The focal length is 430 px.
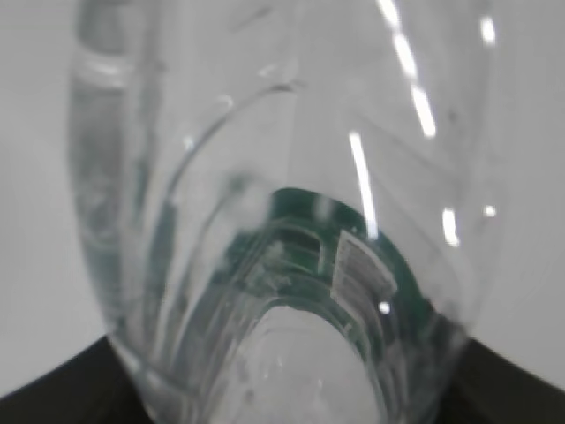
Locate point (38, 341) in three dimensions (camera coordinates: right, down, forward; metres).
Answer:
(-0.171, 0.101, 0.304)

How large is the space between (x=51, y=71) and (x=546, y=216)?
325 millimetres

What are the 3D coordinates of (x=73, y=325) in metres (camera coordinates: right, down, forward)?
(-0.150, 0.092, 0.311)

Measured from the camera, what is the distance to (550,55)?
0.887 feet

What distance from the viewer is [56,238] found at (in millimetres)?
320

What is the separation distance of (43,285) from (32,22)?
0.175m

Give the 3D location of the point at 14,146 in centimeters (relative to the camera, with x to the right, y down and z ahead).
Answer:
(-16.4, -3.0, 26.5)

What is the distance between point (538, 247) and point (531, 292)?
0.092ft

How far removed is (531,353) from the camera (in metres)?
0.267

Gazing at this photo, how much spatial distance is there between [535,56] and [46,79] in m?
0.308

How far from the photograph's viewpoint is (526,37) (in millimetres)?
275

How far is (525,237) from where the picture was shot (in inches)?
10.77

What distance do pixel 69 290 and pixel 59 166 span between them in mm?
90

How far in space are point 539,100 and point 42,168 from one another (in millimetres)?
325

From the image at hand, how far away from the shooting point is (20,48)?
25.0 centimetres

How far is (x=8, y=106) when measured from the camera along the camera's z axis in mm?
252

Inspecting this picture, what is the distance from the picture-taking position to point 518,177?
0.906 ft

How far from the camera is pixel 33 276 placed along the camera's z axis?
0.306 meters
